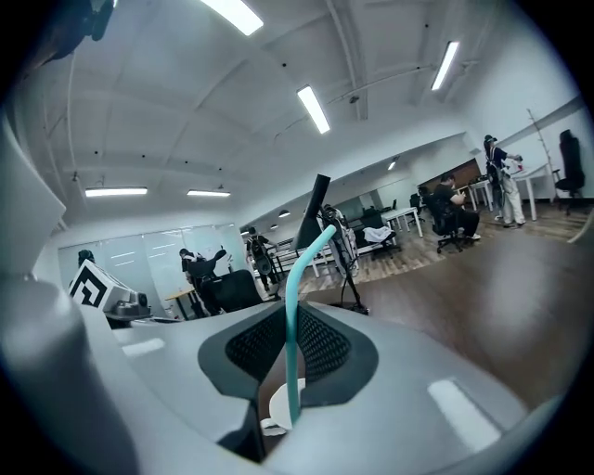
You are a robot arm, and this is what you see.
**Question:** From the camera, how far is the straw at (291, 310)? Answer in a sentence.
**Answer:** It's roughly 0.3 ft from the lens.

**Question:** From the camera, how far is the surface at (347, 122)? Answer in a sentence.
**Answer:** It's roughly 9.9 ft from the lens.

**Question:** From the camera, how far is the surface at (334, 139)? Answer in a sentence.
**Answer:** It's roughly 10.9 ft from the lens.

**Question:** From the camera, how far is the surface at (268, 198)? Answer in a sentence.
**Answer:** It's roughly 15.1 ft from the lens.

